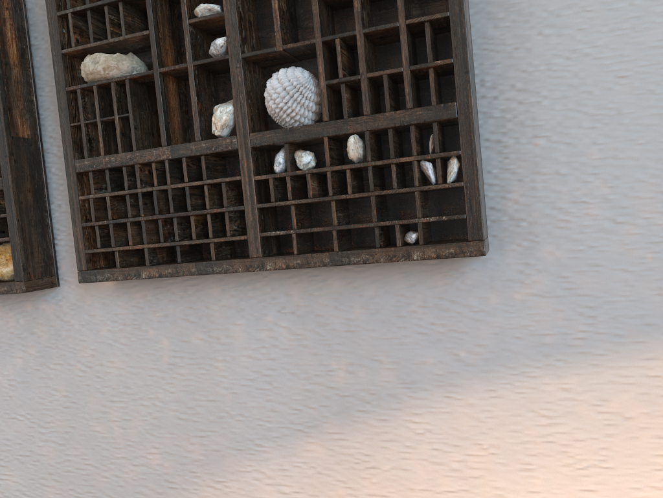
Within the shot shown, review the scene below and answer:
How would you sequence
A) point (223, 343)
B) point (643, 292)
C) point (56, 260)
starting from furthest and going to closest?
1. point (56, 260)
2. point (223, 343)
3. point (643, 292)

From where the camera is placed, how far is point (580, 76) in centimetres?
55

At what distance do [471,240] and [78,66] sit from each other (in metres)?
0.50

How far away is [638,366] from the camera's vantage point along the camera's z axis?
1.78 feet

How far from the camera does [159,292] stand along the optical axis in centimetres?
71

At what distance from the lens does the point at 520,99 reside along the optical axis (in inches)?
22.5

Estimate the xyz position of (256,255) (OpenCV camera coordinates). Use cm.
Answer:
(-8, 1, 60)

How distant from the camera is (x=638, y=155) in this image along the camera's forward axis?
538 millimetres

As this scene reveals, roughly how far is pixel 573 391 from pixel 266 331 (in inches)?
13.1

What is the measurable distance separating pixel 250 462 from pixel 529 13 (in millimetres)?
575

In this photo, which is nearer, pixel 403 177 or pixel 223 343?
pixel 403 177

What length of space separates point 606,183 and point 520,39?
0.54 feet

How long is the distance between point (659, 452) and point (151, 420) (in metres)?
0.56

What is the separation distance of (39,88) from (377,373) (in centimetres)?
57

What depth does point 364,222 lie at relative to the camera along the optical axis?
0.62 meters

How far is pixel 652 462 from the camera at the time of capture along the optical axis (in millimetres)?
541

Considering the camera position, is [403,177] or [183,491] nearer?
[403,177]

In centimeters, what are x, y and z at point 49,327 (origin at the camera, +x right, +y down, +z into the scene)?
(-38, 11, 77)

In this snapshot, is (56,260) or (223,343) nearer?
(223,343)

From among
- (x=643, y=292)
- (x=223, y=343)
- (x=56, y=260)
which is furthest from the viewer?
(x=56, y=260)

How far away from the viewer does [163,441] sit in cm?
71

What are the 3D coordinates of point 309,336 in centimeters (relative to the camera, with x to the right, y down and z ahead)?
(-3, 10, 65)

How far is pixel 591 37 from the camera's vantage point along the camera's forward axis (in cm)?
55
